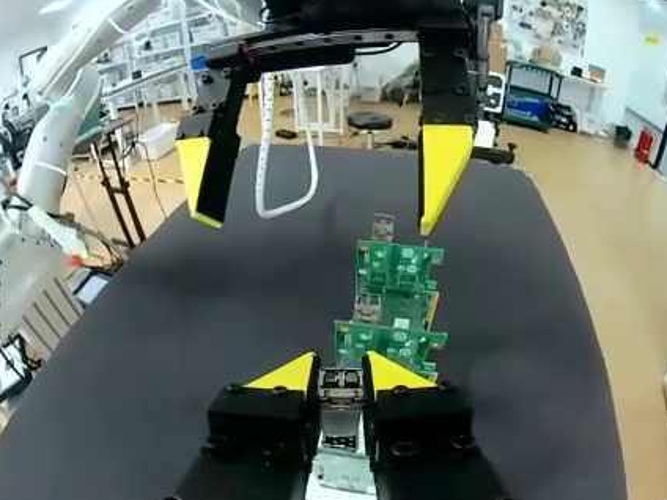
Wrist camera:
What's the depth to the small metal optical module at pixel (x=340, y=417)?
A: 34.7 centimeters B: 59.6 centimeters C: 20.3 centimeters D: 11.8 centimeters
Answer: D
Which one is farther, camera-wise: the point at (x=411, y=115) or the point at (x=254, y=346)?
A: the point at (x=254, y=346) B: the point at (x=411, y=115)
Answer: B
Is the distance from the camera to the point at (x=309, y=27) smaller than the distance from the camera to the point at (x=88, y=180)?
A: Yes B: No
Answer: A
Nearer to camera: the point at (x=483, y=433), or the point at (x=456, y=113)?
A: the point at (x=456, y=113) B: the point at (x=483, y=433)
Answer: A
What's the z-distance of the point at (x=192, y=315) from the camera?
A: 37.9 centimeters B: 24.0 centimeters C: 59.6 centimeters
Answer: A
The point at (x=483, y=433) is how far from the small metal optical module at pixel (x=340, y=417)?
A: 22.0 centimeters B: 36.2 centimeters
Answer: A
